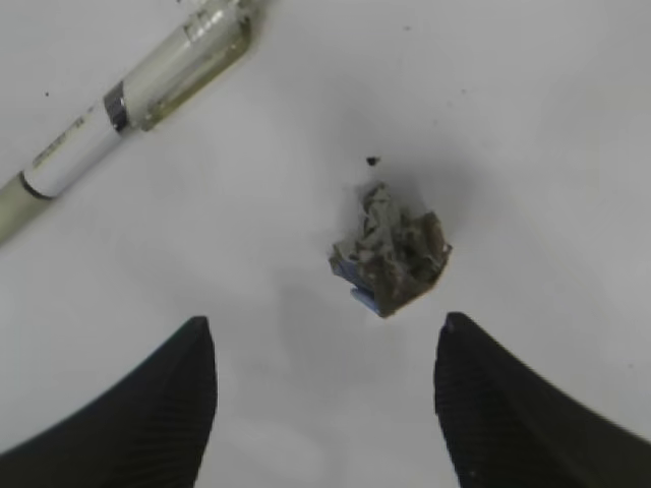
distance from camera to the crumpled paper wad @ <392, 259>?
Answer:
13.8 centimetres
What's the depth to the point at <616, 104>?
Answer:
15.1 centimetres
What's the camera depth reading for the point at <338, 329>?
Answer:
17.4 centimetres
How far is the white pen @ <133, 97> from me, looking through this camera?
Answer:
14.1 centimetres
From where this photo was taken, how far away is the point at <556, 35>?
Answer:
14.5 centimetres
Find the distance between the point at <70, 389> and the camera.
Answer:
18.2 centimetres
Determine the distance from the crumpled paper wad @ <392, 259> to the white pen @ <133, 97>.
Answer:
8.6 centimetres
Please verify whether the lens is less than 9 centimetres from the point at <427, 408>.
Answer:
no
